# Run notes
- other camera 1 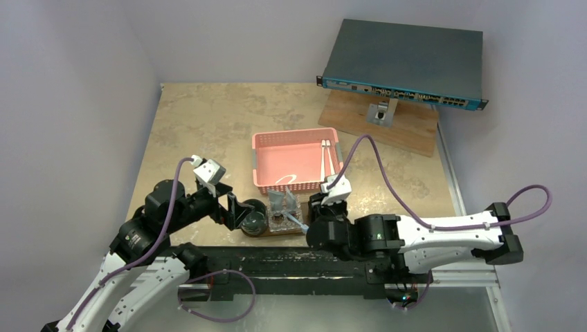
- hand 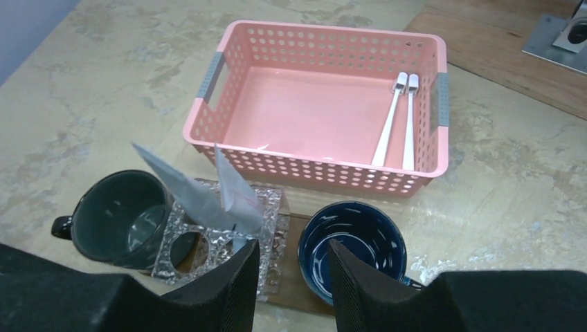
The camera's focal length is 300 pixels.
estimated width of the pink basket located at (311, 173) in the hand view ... 0.299 metres.
